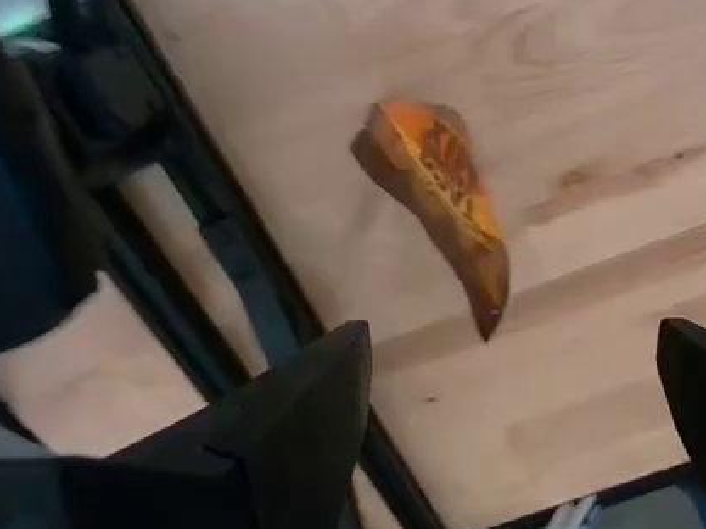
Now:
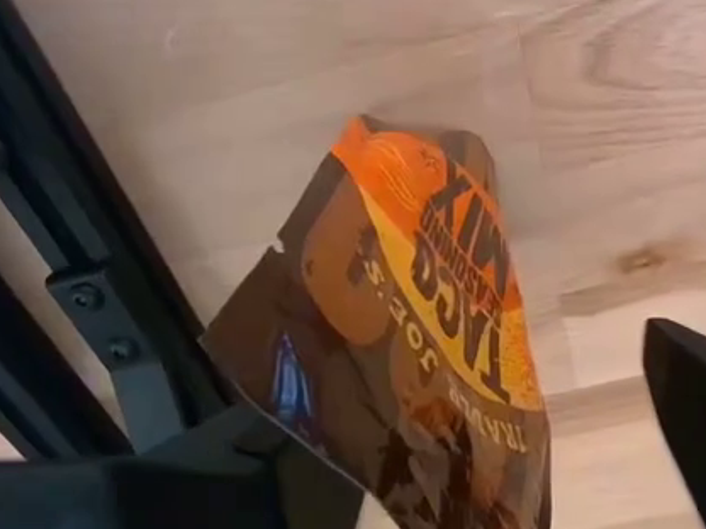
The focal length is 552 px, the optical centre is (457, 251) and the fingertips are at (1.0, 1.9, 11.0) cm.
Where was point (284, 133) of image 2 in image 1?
[330, 119]
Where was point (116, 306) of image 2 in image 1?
[242, 241]
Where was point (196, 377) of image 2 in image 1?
[293, 297]
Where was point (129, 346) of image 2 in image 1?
[251, 269]
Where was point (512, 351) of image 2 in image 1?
[480, 207]
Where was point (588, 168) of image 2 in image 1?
[525, 119]
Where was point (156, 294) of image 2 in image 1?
[262, 237]
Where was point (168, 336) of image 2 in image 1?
[272, 265]
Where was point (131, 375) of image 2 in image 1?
[253, 289]
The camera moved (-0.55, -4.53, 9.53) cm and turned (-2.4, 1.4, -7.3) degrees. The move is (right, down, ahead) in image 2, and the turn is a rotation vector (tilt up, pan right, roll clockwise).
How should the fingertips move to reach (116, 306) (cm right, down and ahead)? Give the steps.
Match in image 1: (242, 241)
Lens distortion: small
With the camera's turn undone = (242, 241) rotated by (2.4, -1.4, 7.3) degrees = (230, 189)
Parallax in y = 189 − 306 = -117 px
Pixels from centre = 189 − 251 = -62 px
Depth = (focal length × move down − pixels from centre × move ahead) / parallax = (552 × (-4.53) − (-62) × 9.53) / (-117) = (-2500.56 − (-590.86)) / (-117) = -1909.7 / (-117) = 16.3 cm
Right of the camera = (x − centre x) × depth / focal length = (116 − 457) × 16.3 / 552 = -10.1 cm
Down from the camera = (y − centre y) × depth / focal length = (306 − 251) × 16.3 / 552 = 1.6 cm
From the fingertips = (right, down, depth) − fingertips = (-10.1, 1.6, 16.3) − (1.0, 1.9, 11.0) = (-11.1, -0.3, 5.3) cm
Between the fingers? no
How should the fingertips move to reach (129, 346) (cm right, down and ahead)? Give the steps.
Match in image 1: (251, 269)
Lens distortion: small
With the camera's turn undone = (251, 269) rotated by (2.4, -1.4, 7.3) degrees = (236, 219)
Parallax in y = 219 − 346 = -127 px
Pixels from centre = 219 − 251 = -32 px
Depth = (focal length × move down − pixels from centre × move ahead) / parallax = (552 × (-4.53) − (-32) × 9.53) / (-127) = (-2500.56 − (-304.96)) / (-127) = -2195.6 / (-127) = 17.3 cm
Right of the camera = (x − centre x) × depth / focal length = (129 − 457) × 17.3 / 552 = -10.3 cm
Down from the camera = (y − centre y) × depth / focal length = (346 − 251) × 17.3 / 552 = 3.0 cm
From the fingertips = (right, down, depth) − fingertips = (-10.3, 3.0, 17.3) − (1.0, 1.9, 11.0) = (-11.3, 1.1, 6.3) cm
Between the fingers? no
